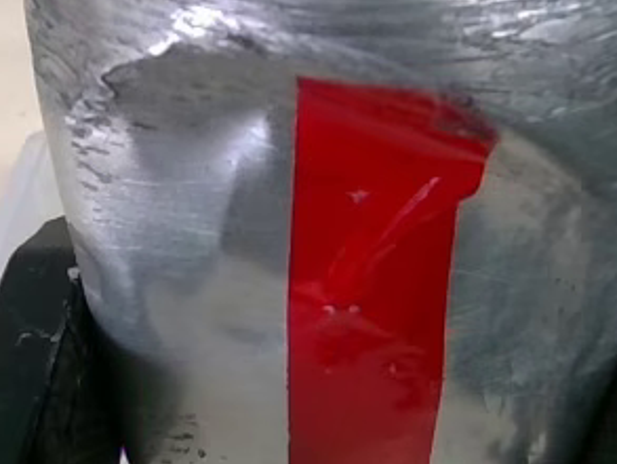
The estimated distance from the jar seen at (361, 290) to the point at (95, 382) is 3 centimeters.
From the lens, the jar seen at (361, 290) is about 6 centimeters away.
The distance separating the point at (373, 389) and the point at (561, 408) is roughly 2 centimeters.
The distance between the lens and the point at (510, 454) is 7 centimeters.
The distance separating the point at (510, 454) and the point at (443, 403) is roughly 1 centimeter.
